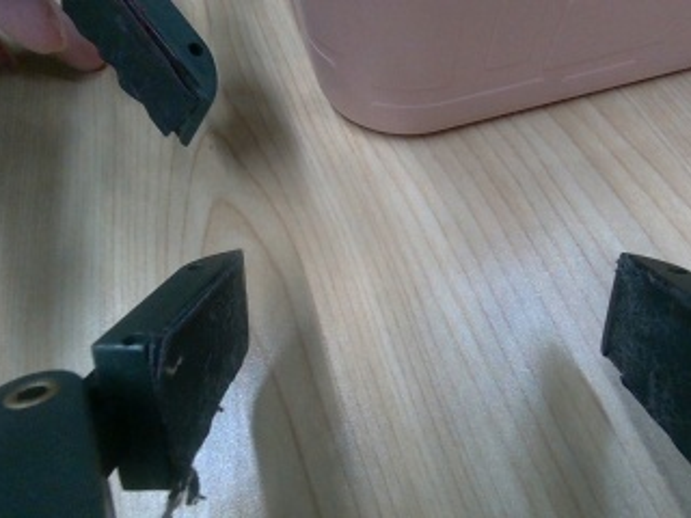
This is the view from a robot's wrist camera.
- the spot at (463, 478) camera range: 10 cm
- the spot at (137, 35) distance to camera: 11 cm
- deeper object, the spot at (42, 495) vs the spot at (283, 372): the spot at (283, 372)
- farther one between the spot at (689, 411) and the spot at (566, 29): the spot at (566, 29)
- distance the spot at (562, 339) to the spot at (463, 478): 4 cm
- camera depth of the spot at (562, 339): 11 cm
